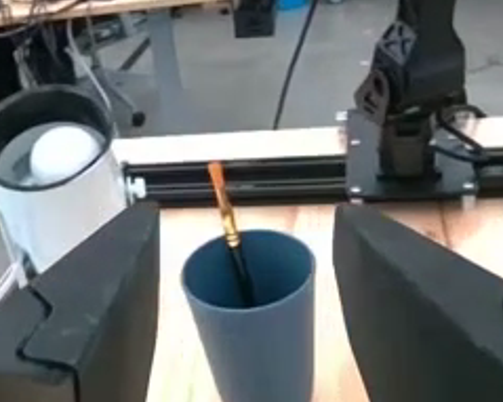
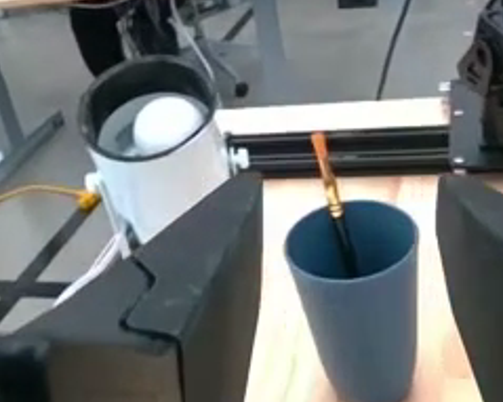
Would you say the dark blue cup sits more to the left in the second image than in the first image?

No

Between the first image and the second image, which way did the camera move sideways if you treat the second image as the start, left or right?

Right

